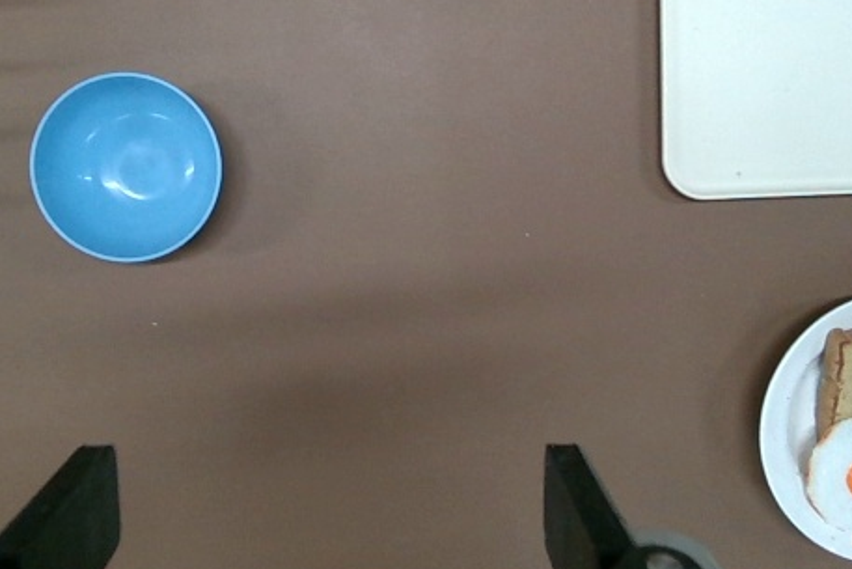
So is the blue bowl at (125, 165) left of the fingers, or right of them? Format: JSON

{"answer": "left"}

How far forward, along the gripper's axis, is the blue bowl from the tips of the jaws, in centimetres? Format: JSON

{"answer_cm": 38.8}

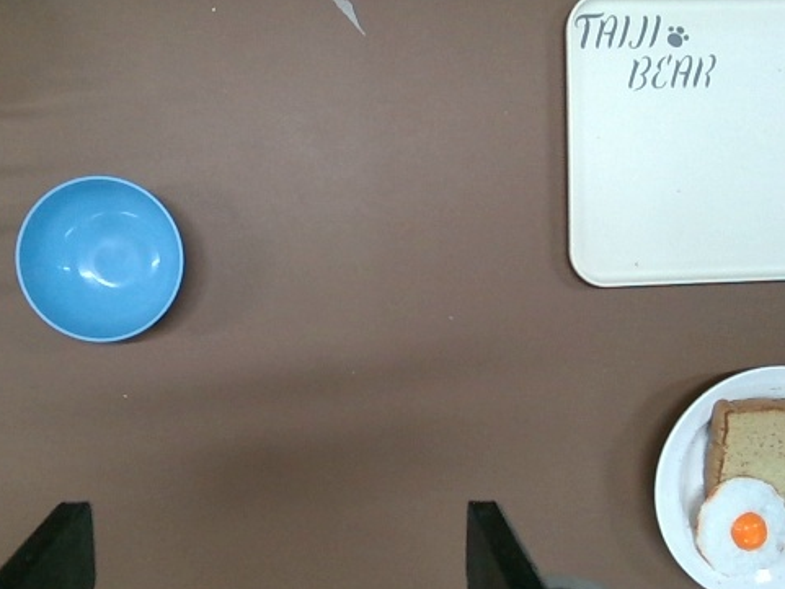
So is the blue bowl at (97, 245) left of the fingers, or right of them? Format: JSON

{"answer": "left"}

How far forward, along the gripper's axis, is the blue bowl from the tips of the jaws, in centimetres? Format: JSON

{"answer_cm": 38.6}

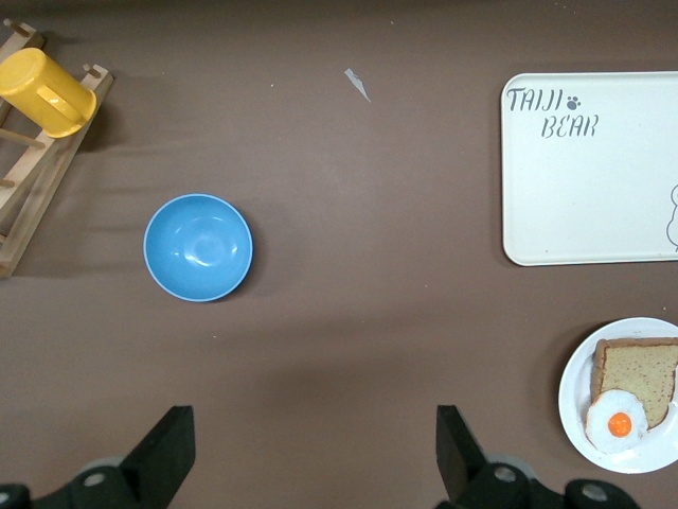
So is the blue bowl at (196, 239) left of the fingers, or right of them? Format: JSON

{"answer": "left"}

How far forward, along the gripper's axis, is the blue bowl from the tips of the jaws, in centimetres? Format: JSON

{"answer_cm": 38.6}

